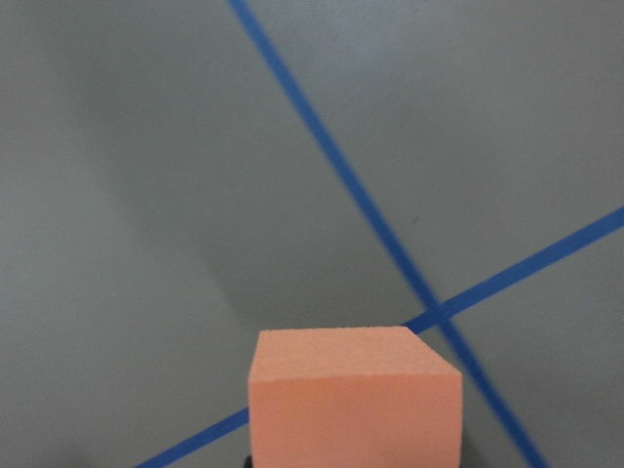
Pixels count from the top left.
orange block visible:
Yes.
